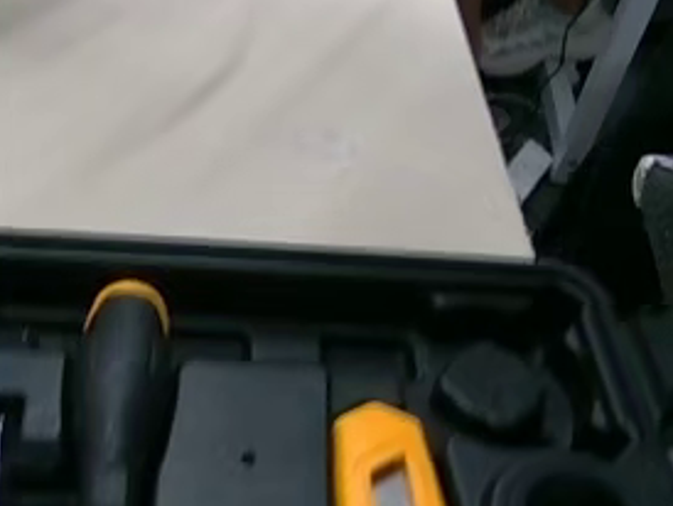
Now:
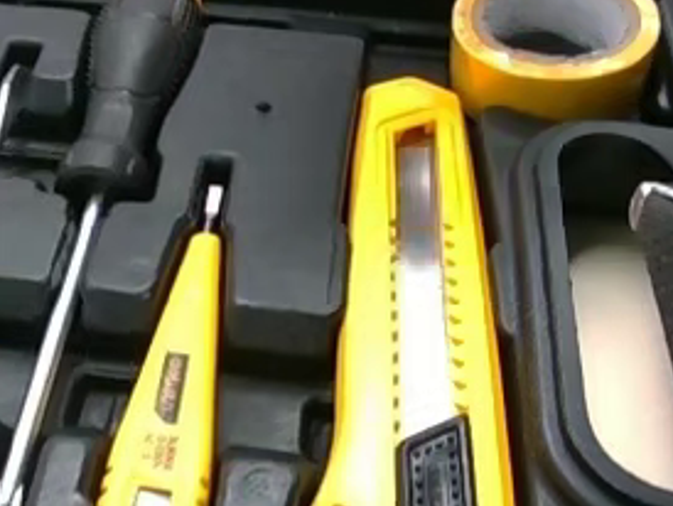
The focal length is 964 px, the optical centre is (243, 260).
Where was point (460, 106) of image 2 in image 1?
[423, 434]
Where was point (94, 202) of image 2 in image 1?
out of view
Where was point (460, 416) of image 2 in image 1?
out of view
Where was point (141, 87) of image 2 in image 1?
[129, 444]
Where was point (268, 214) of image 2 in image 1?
out of view
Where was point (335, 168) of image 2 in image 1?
out of view
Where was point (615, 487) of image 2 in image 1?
out of view
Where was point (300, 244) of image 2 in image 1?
out of view
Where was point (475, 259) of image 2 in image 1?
out of view
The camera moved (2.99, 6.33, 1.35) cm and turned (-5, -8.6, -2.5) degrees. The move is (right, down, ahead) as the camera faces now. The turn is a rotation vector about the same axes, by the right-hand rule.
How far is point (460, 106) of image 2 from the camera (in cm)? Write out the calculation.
Same point in image 1: (423, 434)
Lens distortion: small
Corrected for the turn = (423, 434) rotated by (5, 8.6, 2.5) degrees = (569, 364)
Disparity in y = 364 - 106 = 258 px
Pixels from centre = 364 - 260 = 104 px
Depth = (focal length * move down - pixels from centre * move ahead) / disparity = (964 * 6.33 - 104 * 1.35) / 258 = (6102.12 - 140.4) / 258 = 5961.72 / 258 = 23.1 cm
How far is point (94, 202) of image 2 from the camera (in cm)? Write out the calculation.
Same point in image 1: out of view, so can't triangulate
Estimated depth: about 20.3 cm
